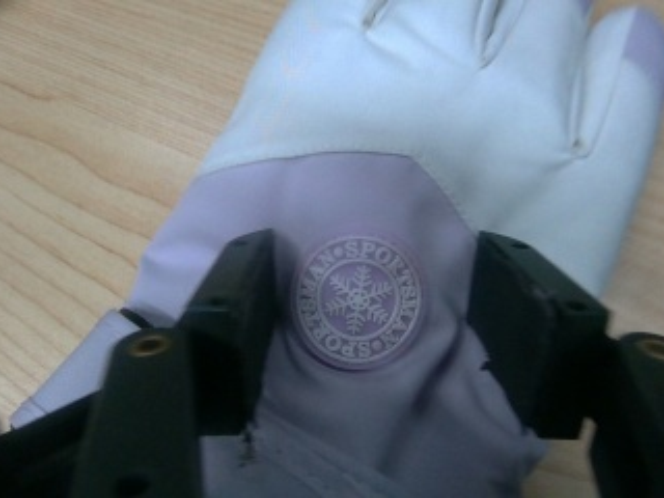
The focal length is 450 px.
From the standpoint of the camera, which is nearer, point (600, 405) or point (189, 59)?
point (600, 405)

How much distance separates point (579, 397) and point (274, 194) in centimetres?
7.4

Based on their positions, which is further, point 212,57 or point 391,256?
point 212,57

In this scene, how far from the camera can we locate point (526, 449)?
0.089 metres

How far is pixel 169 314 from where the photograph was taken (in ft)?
0.333

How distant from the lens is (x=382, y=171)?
0.110 metres

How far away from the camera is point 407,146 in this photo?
0.375 feet

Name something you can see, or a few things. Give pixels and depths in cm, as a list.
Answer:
- round snowflake badge (357, 301): 9.7 cm

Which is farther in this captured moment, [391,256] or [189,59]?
[189,59]

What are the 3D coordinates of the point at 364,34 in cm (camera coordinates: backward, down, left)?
(-13.4, -6.4, -1.0)

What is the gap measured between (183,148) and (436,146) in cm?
8.2

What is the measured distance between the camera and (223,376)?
2.82 inches

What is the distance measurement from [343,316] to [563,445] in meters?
0.053

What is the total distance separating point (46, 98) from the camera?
0.523 ft

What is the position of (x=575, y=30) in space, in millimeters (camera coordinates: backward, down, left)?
(-134, -65, -73)

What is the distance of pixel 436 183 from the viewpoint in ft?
0.366

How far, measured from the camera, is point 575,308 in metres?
0.071

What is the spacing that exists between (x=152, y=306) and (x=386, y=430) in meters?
0.059
